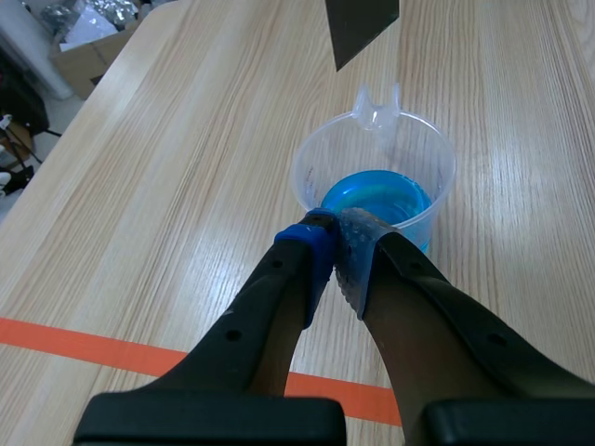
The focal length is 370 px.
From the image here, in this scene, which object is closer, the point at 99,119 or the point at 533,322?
the point at 533,322

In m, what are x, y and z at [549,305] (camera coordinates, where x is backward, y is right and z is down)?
(-0.227, 0.157, 0.048)

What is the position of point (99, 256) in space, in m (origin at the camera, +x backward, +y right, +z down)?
(-0.327, -0.182, 0.025)

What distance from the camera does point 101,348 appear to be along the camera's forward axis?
277 mm

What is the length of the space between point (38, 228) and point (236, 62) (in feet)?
0.947

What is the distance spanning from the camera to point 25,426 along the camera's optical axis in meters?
0.256

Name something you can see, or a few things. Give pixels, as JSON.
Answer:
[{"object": "beaker", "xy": [376, 186]}]

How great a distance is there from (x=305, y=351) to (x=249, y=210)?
13.3 cm

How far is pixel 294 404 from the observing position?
45mm

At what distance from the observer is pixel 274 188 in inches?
12.87

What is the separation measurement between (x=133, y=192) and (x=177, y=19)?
337mm

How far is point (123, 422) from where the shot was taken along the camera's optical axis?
4.3 centimetres

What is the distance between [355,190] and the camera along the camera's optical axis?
268 millimetres

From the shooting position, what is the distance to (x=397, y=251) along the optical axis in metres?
0.096

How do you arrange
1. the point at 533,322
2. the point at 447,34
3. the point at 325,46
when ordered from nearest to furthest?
the point at 533,322 < the point at 447,34 < the point at 325,46

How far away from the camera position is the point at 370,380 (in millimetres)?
226

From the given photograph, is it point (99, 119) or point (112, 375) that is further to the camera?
point (99, 119)

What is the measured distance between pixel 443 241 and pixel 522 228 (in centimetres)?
5.5
